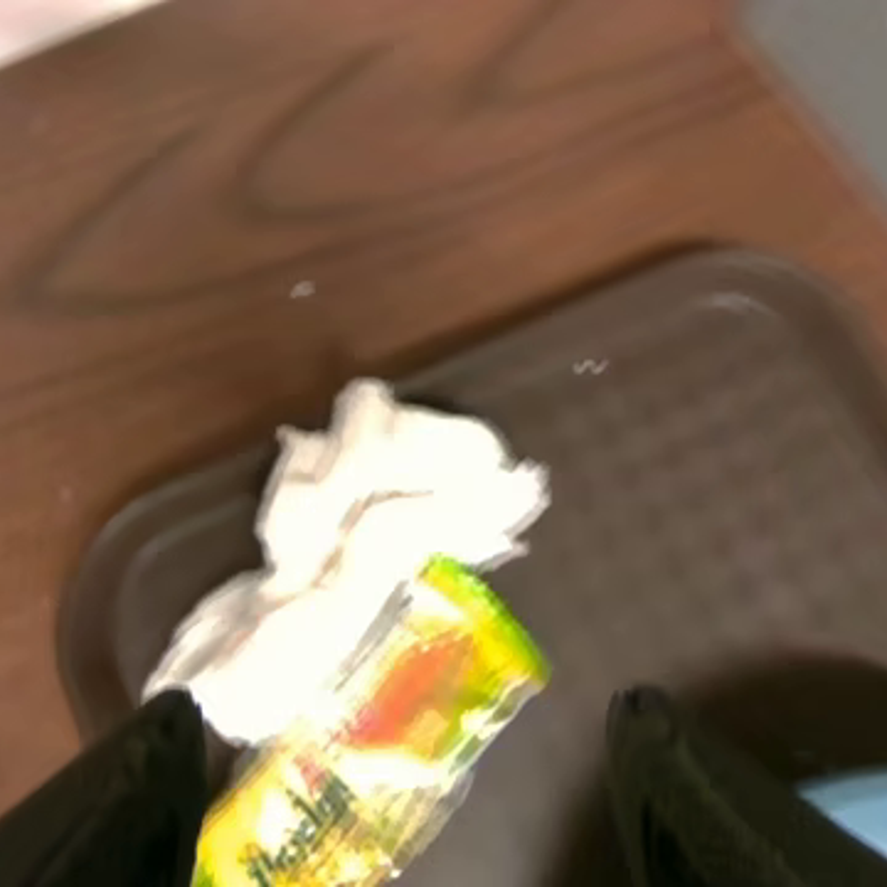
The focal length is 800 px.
- In the wrist camera's image, what's the vertical gap between the yellow-green snack wrapper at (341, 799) and the gripper's pointing direction?
1. up by 134 millimeters
2. down by 134 millimeters
- 2.
- Tell me if the yellow-green snack wrapper is further right than the fingers.
1. No
2. Yes
- 1.
- What forward advance puts the fingertips level with the yellow-green snack wrapper?
1. 102 millimeters
2. 184 millimeters
3. 56 millimeters
4. 333 millimeters
- 1.
- Can you confirm the jaws are lined up with the white napkin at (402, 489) to within 27 millimeters?
1. Yes
2. No
- 2.
- Along the gripper's axis, how far is the white napkin ahead of the jaws?
1. 505 millimeters
2. 151 millimeters
3. 276 millimeters
- 2.
